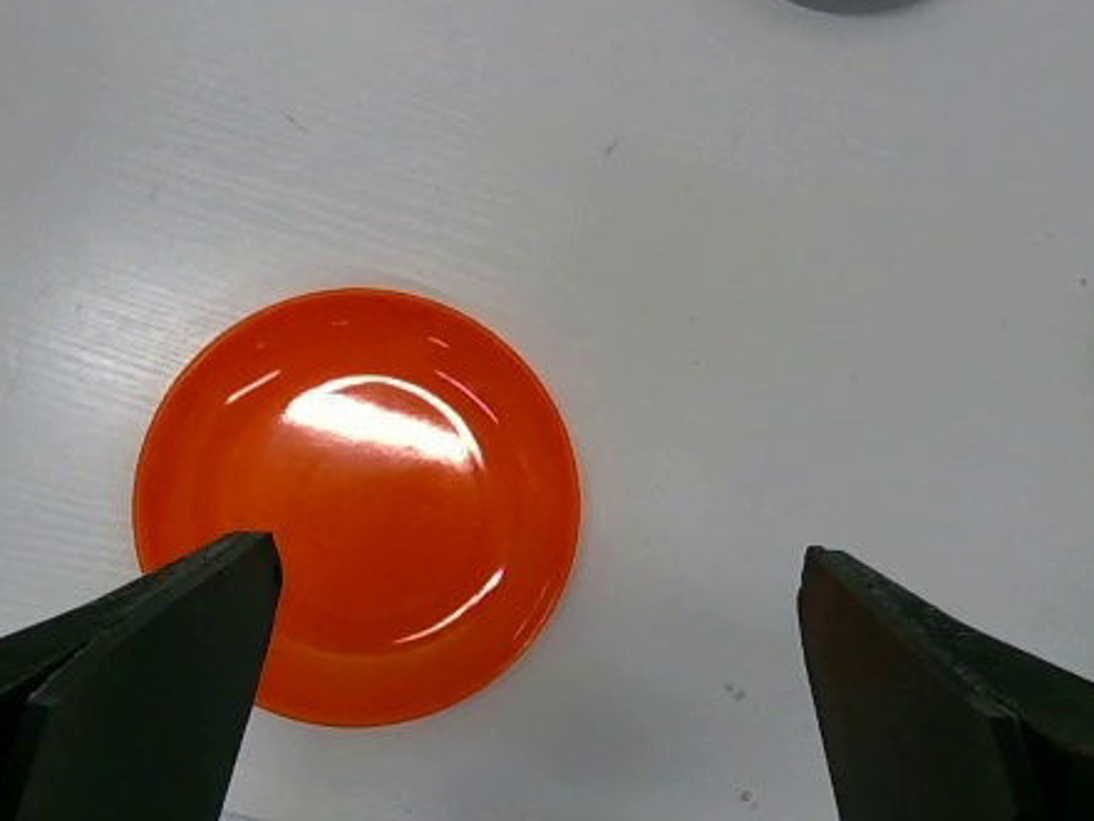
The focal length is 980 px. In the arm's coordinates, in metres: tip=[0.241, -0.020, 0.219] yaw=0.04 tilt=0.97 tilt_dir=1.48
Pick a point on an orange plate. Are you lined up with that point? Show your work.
Orange plate: at (363, 425)
Where the gripper would land if lowered vertically: (450, 539)
Offset right in the image ≈ -0.031 m
Offset up in the image ≈ 0.039 m
Image right, in the arm's axes = (cos(yaw), sin(yaw)) = (cos(0.04), sin(0.04)) = (0.999, 0.040)
Image up, in the arm's axes = (-sin(yaw), cos(yaw)) = (-0.040, 0.999)
Move = offset right * image right + offset up * image up = -0.031 * (0.999, 0.040) + 0.039 * (-0.040, 0.999) = (-0.033, 0.038) m
Target = tip + move = (0.241, -0.020) + (-0.033, 0.038) = (0.208, 0.018) m
Distance to move = sqrt((-0.033)^2 + 0.038^2) = 0.050 m
Lined up (within 0.02 m)? 0.050 >= 0.02, so no
